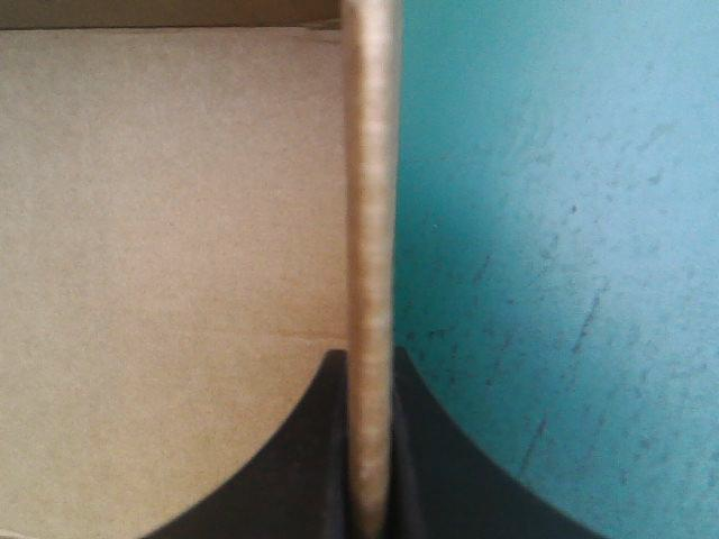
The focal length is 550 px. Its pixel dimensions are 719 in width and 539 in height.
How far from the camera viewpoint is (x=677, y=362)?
0.707 feet

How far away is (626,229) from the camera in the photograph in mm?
229

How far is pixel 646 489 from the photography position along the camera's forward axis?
0.212 metres

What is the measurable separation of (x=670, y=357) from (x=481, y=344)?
7.2 cm

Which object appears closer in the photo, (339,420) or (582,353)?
(339,420)

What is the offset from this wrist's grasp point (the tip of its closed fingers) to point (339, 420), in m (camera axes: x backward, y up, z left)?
(0.034, 0.004, 0.004)

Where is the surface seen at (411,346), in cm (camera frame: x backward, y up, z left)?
(-25.2, -4.7, -2.4)

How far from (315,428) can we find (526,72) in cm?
21.7

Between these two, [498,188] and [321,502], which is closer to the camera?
[321,502]

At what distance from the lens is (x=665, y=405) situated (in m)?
0.215

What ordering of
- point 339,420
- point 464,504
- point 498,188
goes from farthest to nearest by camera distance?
point 498,188 → point 339,420 → point 464,504

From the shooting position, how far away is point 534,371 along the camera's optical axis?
0.232 m

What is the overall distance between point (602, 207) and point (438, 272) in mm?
74

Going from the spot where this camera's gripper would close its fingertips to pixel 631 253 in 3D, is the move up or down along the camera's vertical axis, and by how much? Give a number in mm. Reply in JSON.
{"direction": "up", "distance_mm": 28}

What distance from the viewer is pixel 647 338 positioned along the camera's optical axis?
0.723 feet

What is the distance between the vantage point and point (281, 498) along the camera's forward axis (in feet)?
0.221

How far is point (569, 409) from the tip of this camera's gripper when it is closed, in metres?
0.138

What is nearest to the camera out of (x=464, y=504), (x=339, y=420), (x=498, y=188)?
(x=464, y=504)

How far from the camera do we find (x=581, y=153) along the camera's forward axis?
9.47 inches

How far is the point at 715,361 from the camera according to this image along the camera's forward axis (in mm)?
211

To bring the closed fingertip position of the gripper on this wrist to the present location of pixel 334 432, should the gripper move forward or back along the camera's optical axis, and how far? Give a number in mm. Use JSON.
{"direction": "back", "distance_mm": 38}

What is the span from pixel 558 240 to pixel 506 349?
0.170ft

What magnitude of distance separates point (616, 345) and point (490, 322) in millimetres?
50

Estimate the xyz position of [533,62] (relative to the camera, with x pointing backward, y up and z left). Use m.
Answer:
(-0.255, 0.083, -0.080)

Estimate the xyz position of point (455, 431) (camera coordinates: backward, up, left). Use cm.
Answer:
(-8.6, -2.9, -1.5)

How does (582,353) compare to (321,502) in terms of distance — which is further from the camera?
(582,353)

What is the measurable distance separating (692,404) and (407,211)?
138 millimetres
